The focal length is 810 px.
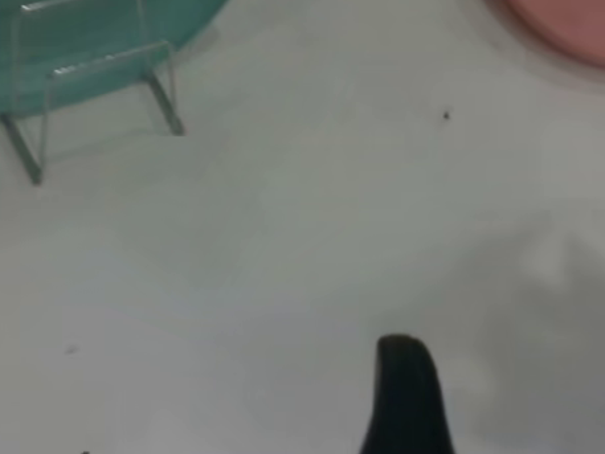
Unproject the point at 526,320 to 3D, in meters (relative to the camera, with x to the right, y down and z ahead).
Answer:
(0.129, 0.054, 0.476)

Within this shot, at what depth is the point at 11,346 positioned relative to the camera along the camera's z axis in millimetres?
408

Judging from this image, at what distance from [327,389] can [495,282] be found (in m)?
0.122

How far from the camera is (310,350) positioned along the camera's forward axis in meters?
0.441

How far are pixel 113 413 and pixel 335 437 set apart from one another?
0.378 feet

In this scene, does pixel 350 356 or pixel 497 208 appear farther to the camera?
pixel 497 208

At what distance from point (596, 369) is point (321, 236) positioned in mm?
176

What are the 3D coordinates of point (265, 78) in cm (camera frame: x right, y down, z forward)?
(-2.3, -9.1, 49.3)

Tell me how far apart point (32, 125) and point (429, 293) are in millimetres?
244

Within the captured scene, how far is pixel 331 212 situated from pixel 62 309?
159 millimetres

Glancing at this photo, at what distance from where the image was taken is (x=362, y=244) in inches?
18.50

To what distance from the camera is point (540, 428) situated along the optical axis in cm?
45.6

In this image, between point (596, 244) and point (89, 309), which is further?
point (596, 244)

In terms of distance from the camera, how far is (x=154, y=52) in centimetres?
45.5

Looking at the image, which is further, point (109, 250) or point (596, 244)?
point (596, 244)

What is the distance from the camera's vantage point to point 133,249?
439mm

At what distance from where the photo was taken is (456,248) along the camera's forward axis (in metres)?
0.482

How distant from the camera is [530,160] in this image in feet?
1.688

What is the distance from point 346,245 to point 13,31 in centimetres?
21.2

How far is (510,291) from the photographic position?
1.576 ft

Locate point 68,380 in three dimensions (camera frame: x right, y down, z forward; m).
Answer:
(-0.118, 0.077, 0.408)
